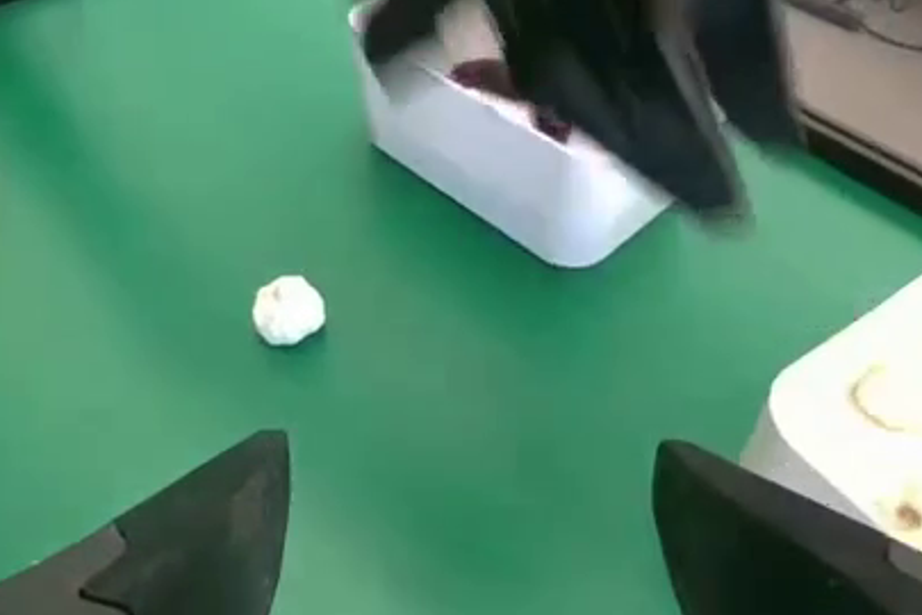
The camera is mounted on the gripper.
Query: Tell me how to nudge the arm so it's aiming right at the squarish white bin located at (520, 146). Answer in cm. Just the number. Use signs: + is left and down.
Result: [-4, -2]
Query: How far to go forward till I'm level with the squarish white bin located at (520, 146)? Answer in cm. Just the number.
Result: 28
